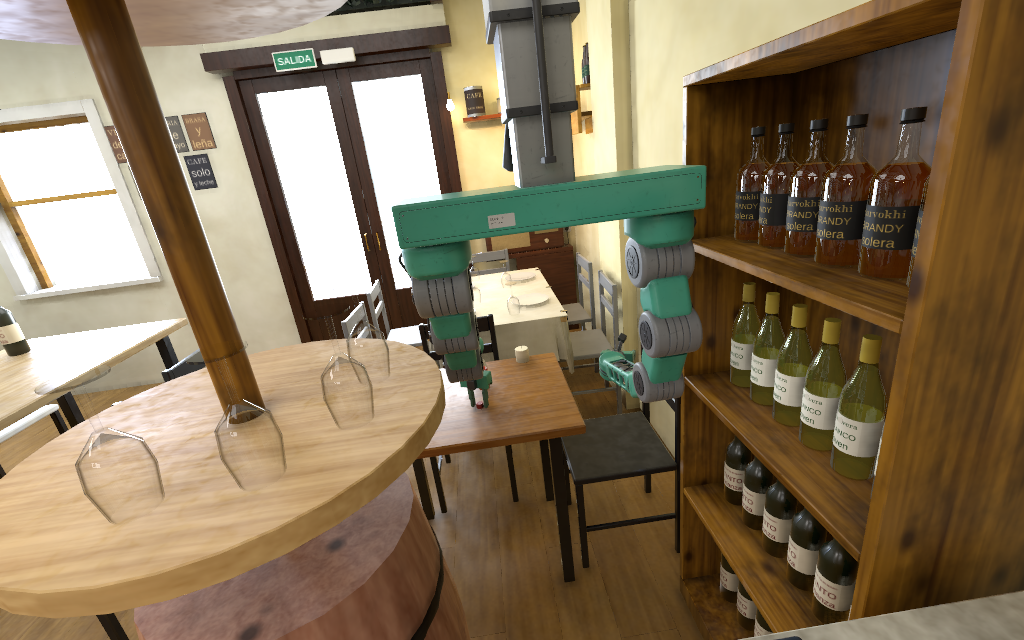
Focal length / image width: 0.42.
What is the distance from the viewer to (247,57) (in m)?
3.424

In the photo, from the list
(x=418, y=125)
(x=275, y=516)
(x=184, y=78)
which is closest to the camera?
(x=275, y=516)

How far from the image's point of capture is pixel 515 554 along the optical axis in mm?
1970

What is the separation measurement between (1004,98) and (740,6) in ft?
3.562

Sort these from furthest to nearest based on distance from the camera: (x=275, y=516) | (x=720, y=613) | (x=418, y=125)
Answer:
(x=418, y=125), (x=720, y=613), (x=275, y=516)

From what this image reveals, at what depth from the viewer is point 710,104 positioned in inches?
44.98

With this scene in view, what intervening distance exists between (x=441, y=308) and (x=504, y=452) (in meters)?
1.906

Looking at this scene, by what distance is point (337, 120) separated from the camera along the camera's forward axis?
3.737 meters

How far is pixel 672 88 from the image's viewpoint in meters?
1.855

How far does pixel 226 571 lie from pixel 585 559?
5.357ft

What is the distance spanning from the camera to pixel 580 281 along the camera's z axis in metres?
3.580

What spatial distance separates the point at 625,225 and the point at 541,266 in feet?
10.371

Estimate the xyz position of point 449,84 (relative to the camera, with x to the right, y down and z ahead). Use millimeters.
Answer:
(-509, -1919, 3703)

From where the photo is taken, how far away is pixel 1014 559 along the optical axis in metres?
0.763

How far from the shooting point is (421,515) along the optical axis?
0.927m

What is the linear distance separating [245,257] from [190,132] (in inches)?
41.22

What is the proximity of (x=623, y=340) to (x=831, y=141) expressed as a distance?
0.788m

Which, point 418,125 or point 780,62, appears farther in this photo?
point 418,125

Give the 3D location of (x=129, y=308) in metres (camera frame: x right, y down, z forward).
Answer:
(-3.431, -0.103, 4.076)

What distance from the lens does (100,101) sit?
11.613 ft

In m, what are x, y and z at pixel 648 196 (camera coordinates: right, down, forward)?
(0.257, -0.233, 0.857)

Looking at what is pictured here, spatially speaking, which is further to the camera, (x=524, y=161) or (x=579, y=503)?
(x=579, y=503)

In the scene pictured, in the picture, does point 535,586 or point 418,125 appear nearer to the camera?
point 535,586
